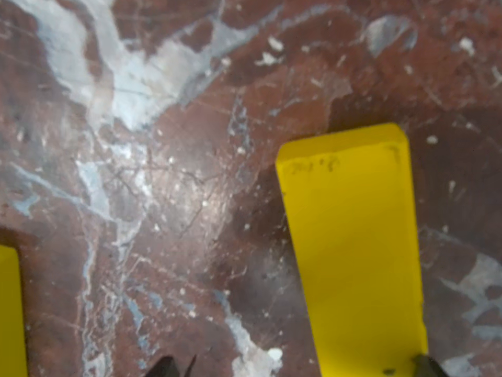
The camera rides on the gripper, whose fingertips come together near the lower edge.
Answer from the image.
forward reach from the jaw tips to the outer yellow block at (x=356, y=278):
6 mm.
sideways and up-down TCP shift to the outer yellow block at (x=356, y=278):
16 mm to the right and 25 mm up.
